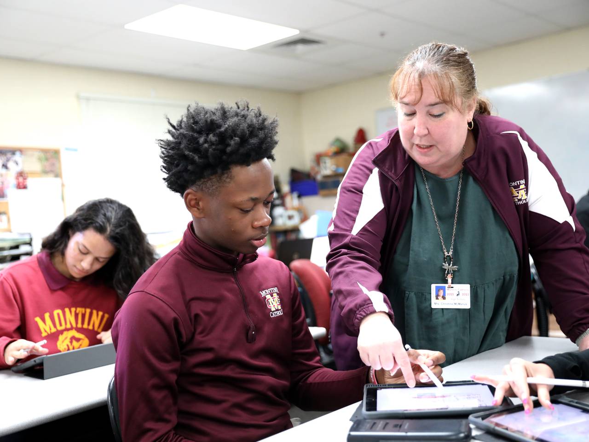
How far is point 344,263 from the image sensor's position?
4.09 ft

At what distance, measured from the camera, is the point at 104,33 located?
162 inches

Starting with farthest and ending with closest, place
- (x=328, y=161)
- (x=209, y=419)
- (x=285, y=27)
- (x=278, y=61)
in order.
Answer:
(x=328, y=161) > (x=278, y=61) > (x=285, y=27) > (x=209, y=419)

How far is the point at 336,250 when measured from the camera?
4.26 ft

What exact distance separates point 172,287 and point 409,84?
690 mm

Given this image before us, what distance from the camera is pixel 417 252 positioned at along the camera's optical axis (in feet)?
4.46

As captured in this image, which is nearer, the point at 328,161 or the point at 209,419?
the point at 209,419

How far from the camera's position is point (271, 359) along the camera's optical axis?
131 centimetres

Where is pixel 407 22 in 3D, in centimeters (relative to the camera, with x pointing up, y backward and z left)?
(154, -440, -88)

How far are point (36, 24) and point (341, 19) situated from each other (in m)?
2.15

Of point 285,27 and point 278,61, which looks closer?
point 285,27

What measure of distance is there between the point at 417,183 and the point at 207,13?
3003 mm

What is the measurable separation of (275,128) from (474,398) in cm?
73

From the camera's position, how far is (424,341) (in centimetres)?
136

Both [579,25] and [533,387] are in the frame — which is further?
[579,25]

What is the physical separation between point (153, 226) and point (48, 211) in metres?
1.07

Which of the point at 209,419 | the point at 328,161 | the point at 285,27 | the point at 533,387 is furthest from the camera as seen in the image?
the point at 328,161

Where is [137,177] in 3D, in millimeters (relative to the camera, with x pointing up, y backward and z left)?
(415, -5435, 1513)

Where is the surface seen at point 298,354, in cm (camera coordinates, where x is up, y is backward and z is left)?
(-33, -141, -1)

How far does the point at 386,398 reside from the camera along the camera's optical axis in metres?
1.00

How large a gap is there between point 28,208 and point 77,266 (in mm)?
2939

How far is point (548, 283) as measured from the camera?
141 centimetres

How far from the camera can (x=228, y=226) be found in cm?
122
